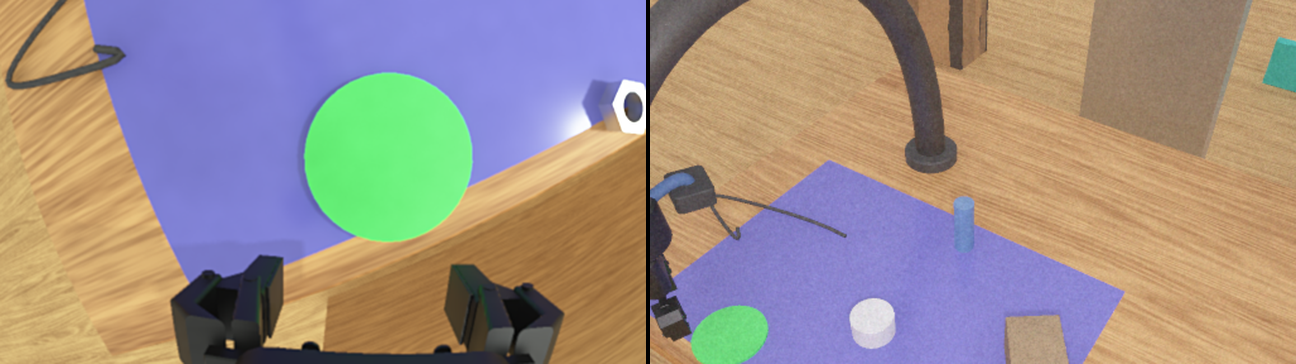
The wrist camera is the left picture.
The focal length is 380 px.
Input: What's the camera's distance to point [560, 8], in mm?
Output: 186 mm
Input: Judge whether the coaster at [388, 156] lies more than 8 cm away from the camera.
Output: Yes
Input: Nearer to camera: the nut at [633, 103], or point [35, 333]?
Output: The nut at [633, 103]
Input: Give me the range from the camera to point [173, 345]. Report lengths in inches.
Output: 45.3 in
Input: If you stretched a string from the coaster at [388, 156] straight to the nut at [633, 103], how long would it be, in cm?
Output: 17.3 cm
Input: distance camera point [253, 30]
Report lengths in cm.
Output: 20.1 cm
